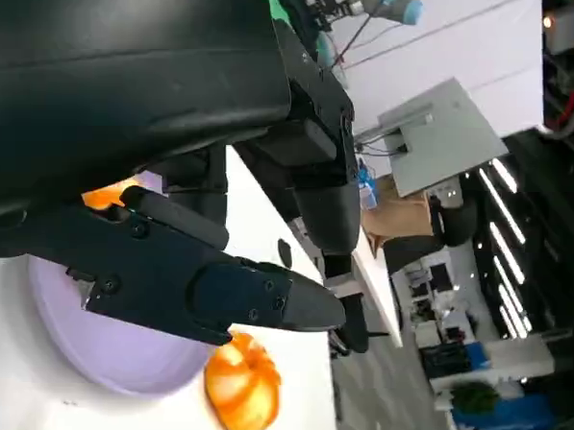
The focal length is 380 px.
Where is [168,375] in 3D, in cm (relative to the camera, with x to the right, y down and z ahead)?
(-9.4, 12.9, 30.2)

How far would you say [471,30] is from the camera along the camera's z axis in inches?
77.09

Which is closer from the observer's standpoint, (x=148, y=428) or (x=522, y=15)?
(x=148, y=428)

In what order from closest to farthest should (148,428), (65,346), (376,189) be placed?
1. (65,346)
2. (148,428)
3. (376,189)

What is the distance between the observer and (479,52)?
2.02 meters

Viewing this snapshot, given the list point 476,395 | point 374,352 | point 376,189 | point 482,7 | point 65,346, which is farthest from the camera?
point 476,395

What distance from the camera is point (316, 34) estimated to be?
46.36 inches

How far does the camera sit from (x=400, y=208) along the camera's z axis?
129.6 cm

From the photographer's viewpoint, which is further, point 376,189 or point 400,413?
point 400,413

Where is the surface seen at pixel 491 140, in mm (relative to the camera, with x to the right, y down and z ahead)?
(657, -240, 1193)

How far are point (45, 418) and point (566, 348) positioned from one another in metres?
5.99

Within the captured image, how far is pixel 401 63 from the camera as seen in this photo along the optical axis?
2.11 meters

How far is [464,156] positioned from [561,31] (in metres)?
2.14

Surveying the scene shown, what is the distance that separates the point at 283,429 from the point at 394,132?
1264 millimetres

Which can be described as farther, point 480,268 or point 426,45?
point 480,268

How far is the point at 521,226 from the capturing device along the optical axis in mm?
4695

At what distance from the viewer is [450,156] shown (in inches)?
49.36

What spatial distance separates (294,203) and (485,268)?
17.224 ft

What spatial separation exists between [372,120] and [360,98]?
0.534ft

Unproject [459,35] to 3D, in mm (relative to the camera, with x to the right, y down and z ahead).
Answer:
(915, -964, 1981)

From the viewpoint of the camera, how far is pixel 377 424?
2.95 m

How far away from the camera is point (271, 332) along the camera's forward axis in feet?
1.76

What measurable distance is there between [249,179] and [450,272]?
548.6 centimetres
